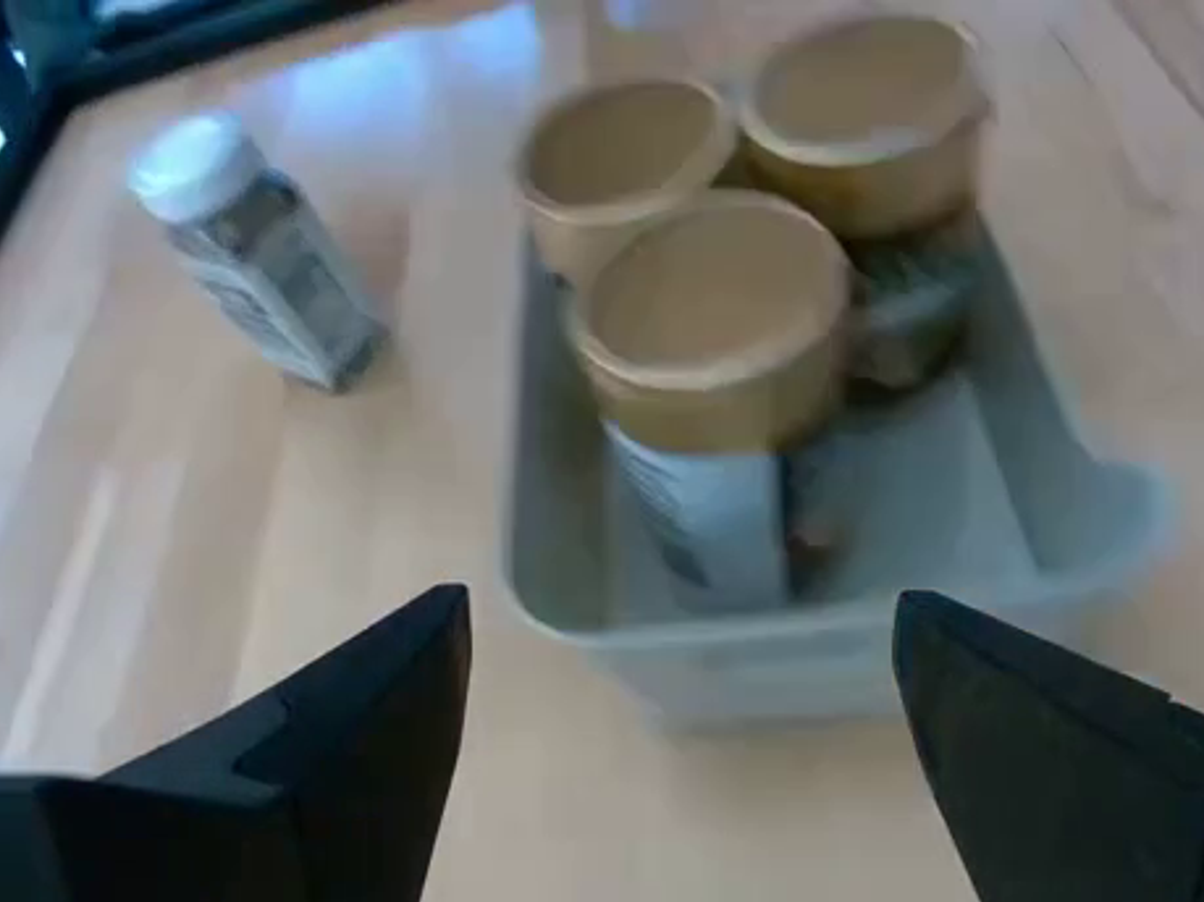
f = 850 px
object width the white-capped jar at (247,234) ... 5.0 cm
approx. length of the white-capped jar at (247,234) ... 11.3 cm
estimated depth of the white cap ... 28.8 cm
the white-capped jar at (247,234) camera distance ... 30.2 cm
